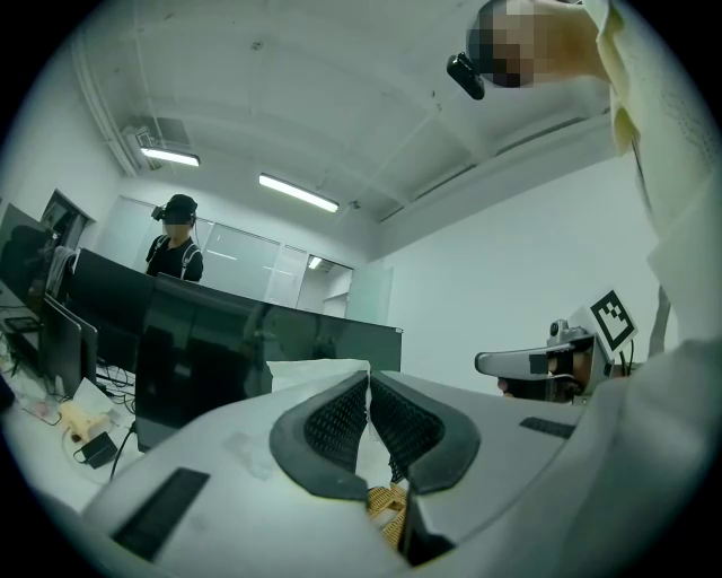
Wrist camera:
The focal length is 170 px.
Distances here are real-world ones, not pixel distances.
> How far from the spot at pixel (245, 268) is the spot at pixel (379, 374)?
Approximately 2.840 m
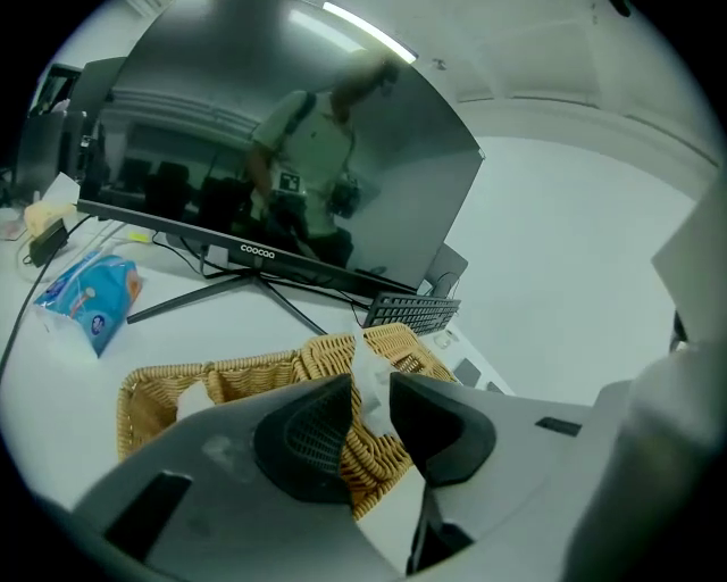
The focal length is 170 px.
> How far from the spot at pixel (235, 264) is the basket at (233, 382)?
Approximately 0.278 m
